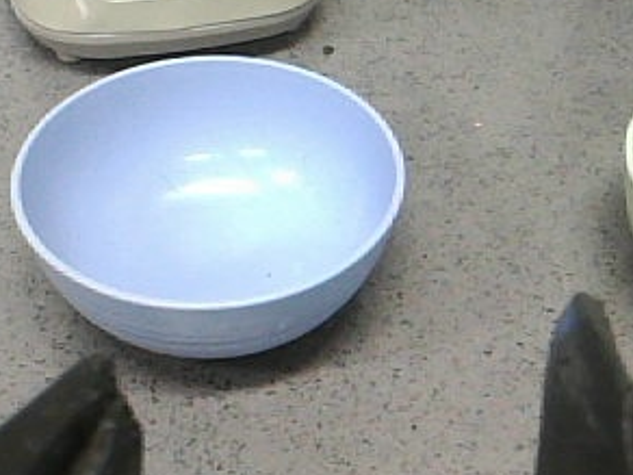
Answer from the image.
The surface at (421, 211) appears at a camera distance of 17.2 in.
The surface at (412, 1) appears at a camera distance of 21.8 in.
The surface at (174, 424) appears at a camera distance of 14.1 in.
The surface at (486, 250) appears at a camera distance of 16.6 in.
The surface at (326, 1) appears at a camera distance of 21.7 in.
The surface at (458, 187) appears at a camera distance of 17.6 in.
